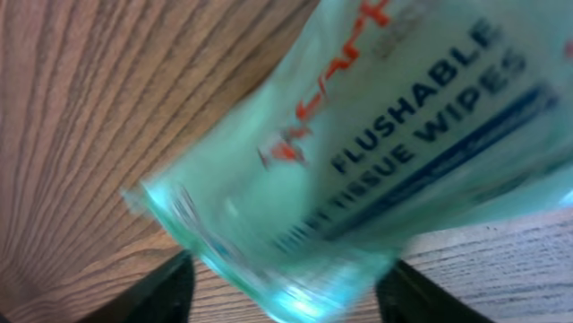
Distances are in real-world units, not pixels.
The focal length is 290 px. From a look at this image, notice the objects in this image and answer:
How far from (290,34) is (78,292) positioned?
0.272 metres

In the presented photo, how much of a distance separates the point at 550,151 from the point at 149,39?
0.127m

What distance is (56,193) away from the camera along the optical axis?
7.15 inches

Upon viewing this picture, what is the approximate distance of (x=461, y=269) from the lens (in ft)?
0.332

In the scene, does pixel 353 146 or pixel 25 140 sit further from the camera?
pixel 25 140

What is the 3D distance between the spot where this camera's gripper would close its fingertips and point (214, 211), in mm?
31

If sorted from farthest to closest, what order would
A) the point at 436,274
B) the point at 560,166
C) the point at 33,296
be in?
1. the point at 33,296
2. the point at 436,274
3. the point at 560,166

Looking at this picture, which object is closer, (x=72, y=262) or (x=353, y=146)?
(x=353, y=146)

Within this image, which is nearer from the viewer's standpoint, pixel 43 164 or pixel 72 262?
pixel 43 164

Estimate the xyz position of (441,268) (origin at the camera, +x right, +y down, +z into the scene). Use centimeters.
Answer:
(5.7, 3.9, 10.4)

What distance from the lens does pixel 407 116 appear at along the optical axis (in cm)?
7.0

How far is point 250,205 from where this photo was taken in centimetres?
9.6

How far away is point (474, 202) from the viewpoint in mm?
79

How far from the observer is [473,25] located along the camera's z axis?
6.1cm

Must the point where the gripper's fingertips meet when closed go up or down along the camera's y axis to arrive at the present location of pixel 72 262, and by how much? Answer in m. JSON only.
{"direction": "down", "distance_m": 0.042}

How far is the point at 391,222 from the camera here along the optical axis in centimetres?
8.6

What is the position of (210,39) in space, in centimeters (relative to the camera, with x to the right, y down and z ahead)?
(-2.5, -4.1, 9.9)

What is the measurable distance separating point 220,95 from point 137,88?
40mm

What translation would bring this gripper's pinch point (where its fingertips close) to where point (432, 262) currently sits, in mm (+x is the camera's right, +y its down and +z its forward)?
(54, 2, 9)

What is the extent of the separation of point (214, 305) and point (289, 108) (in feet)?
0.455

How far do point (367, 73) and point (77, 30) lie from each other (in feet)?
0.394

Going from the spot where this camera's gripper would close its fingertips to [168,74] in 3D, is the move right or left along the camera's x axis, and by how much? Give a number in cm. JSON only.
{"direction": "left", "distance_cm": 4.4}

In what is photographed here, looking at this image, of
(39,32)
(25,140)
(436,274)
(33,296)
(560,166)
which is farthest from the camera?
(33,296)

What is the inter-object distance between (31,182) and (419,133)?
0.230 metres

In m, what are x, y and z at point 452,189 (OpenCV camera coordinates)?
(0.045, 0.008, 0.077)

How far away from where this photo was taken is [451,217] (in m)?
0.086

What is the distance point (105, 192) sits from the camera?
0.161m
